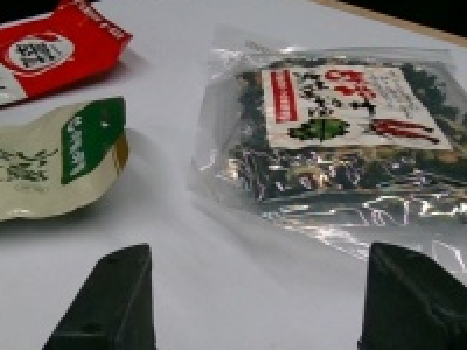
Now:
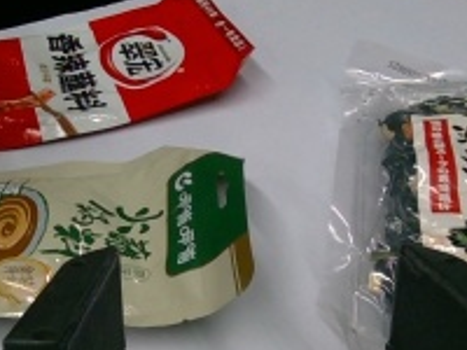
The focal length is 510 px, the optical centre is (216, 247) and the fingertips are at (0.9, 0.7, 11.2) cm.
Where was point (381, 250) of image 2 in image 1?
[237, 148]
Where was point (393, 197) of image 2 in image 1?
[246, 116]
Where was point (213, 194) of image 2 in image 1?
[98, 123]
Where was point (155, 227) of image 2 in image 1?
[51, 160]
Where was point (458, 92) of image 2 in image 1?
[299, 56]
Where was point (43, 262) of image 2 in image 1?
out of view
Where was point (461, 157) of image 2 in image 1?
[298, 89]
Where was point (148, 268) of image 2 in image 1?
[47, 186]
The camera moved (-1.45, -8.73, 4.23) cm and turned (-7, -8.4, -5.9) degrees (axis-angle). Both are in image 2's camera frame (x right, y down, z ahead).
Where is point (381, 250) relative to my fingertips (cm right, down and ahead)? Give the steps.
In image 1: (237, 148)
Lens distortion: small
With the camera's turn undone = (237, 148) rotated by (7, 8.4, 5.9) degrees = (329, 86)
Parallax in y = 86 - 250 = -164 px
Pixels from centre = 86 - 247 = -161 px
Depth = (focal length * move down - pixels from centre * move ahead) / parallax = (510 * (-8.73) - (-161) * 4.23) / (-164) = (-4452.3 - (-681.03)) / (-164) = -3771.27 / (-164) = 23.0 cm
Right of the camera = (x - centre x) * depth / focal length = (381 - 216) * 23.0 / 510 = 7.4 cm
Down from the camera = (y - centre y) * depth / focal length = (250 - 247) * 23.0 / 510 = 0.1 cm
Offset = (right, down, depth) - fingertips = (7.4, 0.1, 23.0) - (0.9, 0.7, 11.2) = (6.5, -0.6, 11.8) cm
Between the fingers? no
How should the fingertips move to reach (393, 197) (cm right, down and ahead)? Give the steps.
In image 1: (246, 116)
Lens distortion: small
With the camera's turn undone = (246, 116) rotated by (7, 8.4, 5.9) degrees = (343, 51)
Parallax in y = 51 - 197 = -146 px
Pixels from centre = 51 - 247 = -196 px
Depth = (focal length * move down - pixels from centre * move ahead) / parallax = (510 * (-8.73) - (-196) * 4.23) / (-146) = (-4452.3 - (-829.08)) / (-146) = -3623.22 / (-146) = 24.8 cm
Right of the camera = (x - centre x) * depth / focal length = (393 - 216) * 24.8 / 510 = 8.6 cm
Down from the camera = (y - centre y) * depth / focal length = (197 - 247) * 24.8 / 510 = -2.4 cm
Offset = (right, down, depth) - fingertips = (8.6, -2.4, 24.8) - (0.9, 0.7, 11.2) = (7.7, -3.1, 13.6) cm
Between the fingers? no
